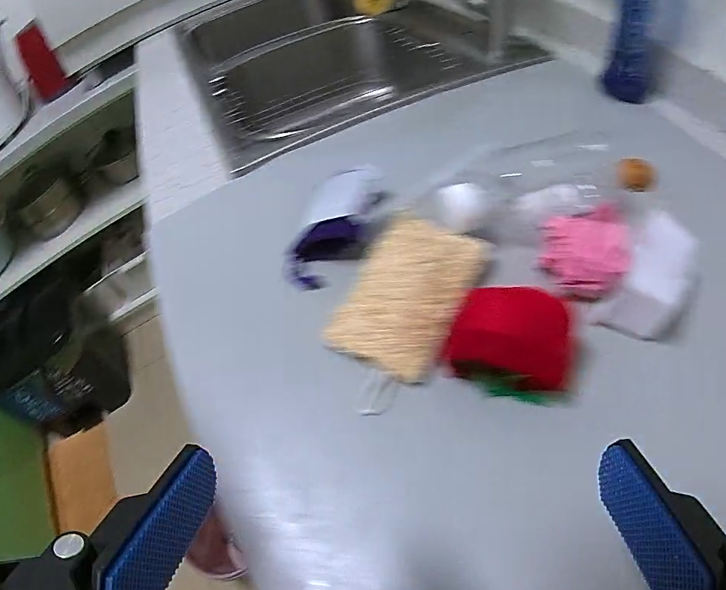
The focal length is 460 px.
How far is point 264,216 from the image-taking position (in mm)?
374

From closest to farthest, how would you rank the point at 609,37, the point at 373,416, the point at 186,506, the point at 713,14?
the point at 186,506, the point at 373,416, the point at 713,14, the point at 609,37

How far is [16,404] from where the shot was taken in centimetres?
105.1

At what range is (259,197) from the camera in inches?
15.41

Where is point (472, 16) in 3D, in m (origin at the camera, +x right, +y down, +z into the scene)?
(0.152, -0.418, 0.586)

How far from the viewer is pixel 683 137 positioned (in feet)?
1.16

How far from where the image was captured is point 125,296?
4.564 feet

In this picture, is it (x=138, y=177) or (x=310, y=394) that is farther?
(x=138, y=177)

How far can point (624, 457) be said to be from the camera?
88mm

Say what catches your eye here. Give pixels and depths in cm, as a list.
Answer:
- purple-and-white wrapper (334,223): 30.5 cm
- black bin (52,358): 102.7 cm
- grey countertop (555,509): 20.0 cm

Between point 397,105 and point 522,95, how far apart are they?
130 mm

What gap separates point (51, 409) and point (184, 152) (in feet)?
3.66

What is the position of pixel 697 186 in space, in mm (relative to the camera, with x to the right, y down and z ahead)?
(283, -99, 313)

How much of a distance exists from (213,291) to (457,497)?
22.4 centimetres

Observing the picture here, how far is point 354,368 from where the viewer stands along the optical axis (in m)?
0.27

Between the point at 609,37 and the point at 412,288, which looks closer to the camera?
the point at 412,288

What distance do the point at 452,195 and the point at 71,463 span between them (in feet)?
4.84

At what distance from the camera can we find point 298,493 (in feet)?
0.76
